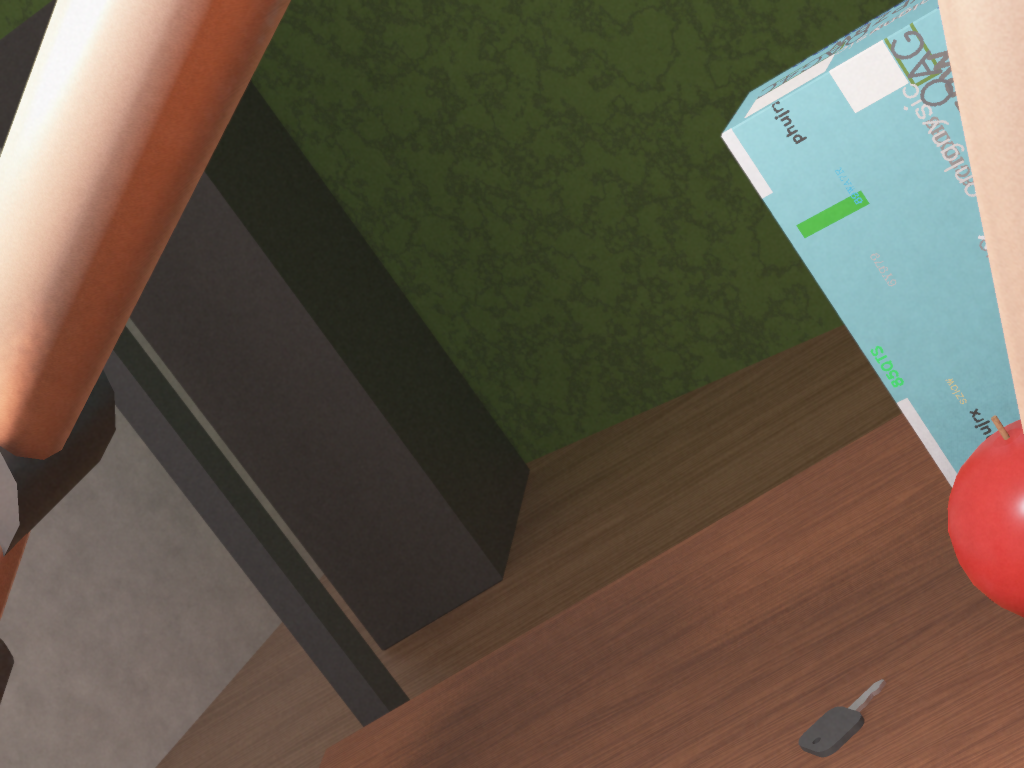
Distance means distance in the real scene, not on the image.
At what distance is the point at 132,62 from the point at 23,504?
0.21 metres

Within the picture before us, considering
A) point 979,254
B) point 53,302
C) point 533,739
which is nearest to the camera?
point 53,302

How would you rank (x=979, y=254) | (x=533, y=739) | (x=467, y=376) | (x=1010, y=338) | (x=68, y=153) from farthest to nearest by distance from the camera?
(x=467, y=376)
(x=533, y=739)
(x=979, y=254)
(x=68, y=153)
(x=1010, y=338)

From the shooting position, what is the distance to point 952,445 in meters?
0.83

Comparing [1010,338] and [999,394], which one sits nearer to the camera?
[1010,338]

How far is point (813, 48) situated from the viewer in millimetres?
3335

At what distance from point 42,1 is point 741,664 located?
3.58m

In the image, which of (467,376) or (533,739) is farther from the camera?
(467,376)

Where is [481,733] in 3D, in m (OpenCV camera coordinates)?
(-0.017, 0.192, 0.991)

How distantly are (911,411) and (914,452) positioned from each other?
0.14 m

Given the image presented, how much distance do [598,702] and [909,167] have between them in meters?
0.33

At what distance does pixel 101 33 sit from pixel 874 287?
45.0 cm

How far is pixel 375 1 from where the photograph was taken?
3701mm

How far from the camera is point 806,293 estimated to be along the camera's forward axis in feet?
11.84

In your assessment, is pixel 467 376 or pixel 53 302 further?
pixel 467 376

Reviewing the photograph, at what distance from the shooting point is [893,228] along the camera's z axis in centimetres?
78.8

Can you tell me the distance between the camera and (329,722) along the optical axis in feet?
11.27

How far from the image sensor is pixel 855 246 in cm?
79.7

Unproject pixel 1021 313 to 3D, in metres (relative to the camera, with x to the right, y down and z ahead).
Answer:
(0.088, -0.012, 0.312)

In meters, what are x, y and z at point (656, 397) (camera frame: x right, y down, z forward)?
(0.313, 0.029, 3.905)

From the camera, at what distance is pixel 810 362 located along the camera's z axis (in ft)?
11.58

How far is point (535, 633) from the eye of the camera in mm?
1073

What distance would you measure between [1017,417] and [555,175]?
295.4 centimetres
